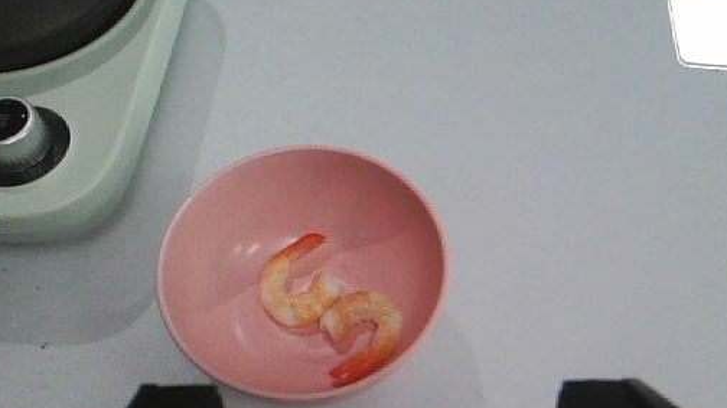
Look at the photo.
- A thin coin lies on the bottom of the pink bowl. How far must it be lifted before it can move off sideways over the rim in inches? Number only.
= 2.1
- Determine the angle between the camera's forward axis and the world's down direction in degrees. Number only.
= 34
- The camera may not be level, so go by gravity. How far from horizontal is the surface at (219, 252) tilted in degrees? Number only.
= 63
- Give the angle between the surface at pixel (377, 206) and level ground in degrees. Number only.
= 65
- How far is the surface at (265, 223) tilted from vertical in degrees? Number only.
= 30
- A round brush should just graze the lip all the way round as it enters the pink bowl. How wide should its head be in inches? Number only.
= 5.0
